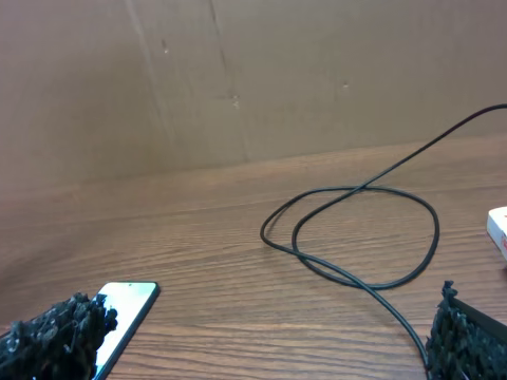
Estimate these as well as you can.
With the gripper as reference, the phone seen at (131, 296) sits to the left.
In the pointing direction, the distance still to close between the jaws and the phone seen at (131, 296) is 0.217 meters.
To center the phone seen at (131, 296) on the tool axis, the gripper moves 0.153 meters left and 0.190 meters down.
